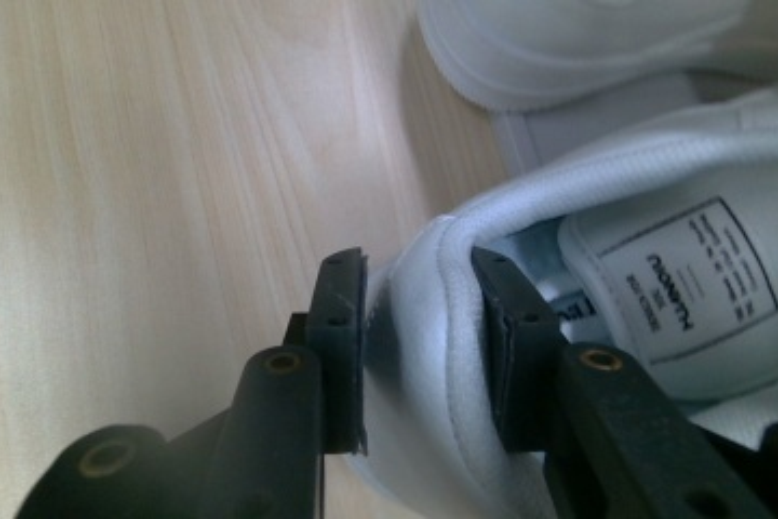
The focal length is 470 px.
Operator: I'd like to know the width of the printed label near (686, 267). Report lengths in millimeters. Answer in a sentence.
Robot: From the image, the width of the printed label near (686, 267) is estimated at 41 millimeters.
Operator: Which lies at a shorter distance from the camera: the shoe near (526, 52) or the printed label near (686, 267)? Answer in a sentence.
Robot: Looking at the shoe near (526, 52) and the printed label near (686, 267), the camera sits closer to the printed label.
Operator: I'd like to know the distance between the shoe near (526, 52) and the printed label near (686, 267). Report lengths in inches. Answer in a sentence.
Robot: The estimated distance from the printed label near (686, 267) to the shoe near (526, 52) is 3.5 inches.
